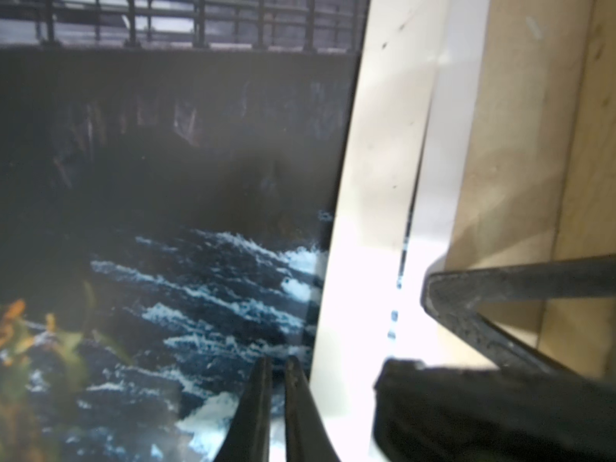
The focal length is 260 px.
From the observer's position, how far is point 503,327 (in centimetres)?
11.6

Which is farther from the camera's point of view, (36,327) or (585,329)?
(585,329)

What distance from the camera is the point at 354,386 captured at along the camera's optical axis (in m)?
0.104

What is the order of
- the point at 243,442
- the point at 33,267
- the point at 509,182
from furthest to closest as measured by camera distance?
the point at 509,182, the point at 33,267, the point at 243,442

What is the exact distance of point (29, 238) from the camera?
0.078m

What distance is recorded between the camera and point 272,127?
0.284 feet

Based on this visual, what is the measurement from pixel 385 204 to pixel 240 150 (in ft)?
0.179

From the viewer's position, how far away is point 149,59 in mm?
77

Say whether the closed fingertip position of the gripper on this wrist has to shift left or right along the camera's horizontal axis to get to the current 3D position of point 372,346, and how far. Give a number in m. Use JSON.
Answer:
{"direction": "right", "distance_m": 0.036}

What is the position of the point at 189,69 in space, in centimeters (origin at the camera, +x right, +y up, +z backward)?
(-3.9, 5.0, -8.0)

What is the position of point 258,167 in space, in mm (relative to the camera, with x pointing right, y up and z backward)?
(-18, 21, -87)

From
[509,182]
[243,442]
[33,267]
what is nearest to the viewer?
[243,442]

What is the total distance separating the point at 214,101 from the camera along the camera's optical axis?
8.3cm

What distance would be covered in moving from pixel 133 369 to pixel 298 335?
0.062 metres

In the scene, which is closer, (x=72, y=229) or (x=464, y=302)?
(x=72, y=229)

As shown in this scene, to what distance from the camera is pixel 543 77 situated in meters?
0.105

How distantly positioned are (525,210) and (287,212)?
94 mm

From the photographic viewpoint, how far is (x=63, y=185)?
0.077m

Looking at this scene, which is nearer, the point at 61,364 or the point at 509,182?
the point at 61,364

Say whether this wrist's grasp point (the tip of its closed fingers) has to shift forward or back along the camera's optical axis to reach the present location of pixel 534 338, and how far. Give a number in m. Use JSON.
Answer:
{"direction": "forward", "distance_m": 0.025}

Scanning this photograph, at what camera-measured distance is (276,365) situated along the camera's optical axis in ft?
0.320

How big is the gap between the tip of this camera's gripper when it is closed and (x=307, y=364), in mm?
12

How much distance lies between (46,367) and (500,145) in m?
0.186

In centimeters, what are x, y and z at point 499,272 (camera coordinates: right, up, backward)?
(6.3, -1.3, -9.4)

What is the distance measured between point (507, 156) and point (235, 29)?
4.24 inches

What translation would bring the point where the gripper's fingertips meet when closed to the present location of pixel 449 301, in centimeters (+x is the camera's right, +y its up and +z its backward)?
(6.3, 2.4, -0.8)
